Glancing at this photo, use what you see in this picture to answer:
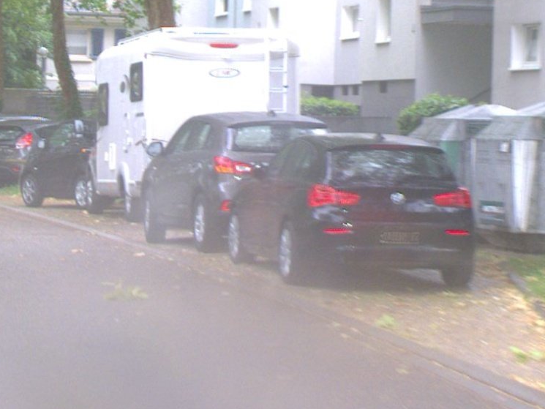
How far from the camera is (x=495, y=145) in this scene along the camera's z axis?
2848 cm

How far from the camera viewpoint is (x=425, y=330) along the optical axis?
1763 cm

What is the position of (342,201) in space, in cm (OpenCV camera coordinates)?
(64, -3, 2294)

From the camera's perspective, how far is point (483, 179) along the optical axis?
28.5 metres

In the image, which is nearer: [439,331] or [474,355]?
[474,355]

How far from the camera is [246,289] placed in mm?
21197

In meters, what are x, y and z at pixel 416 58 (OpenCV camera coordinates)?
(3.96, -3.98, 69.10)

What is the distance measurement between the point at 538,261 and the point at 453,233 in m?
2.07

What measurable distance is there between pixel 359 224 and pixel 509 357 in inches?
276

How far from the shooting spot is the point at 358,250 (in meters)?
22.9

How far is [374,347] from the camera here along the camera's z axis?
1633 cm

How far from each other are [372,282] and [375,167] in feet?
3.63

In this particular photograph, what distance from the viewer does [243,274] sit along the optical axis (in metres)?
23.2

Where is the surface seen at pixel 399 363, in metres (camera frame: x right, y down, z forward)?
(0.77, 0.96, 15.27)

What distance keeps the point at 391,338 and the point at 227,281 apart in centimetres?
487

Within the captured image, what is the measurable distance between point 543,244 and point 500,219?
2.77 feet

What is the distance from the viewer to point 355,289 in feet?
72.3

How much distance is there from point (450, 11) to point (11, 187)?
881 inches

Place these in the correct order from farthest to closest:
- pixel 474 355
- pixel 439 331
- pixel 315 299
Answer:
1. pixel 315 299
2. pixel 439 331
3. pixel 474 355

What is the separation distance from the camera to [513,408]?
12961 millimetres

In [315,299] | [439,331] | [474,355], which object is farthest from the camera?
[315,299]
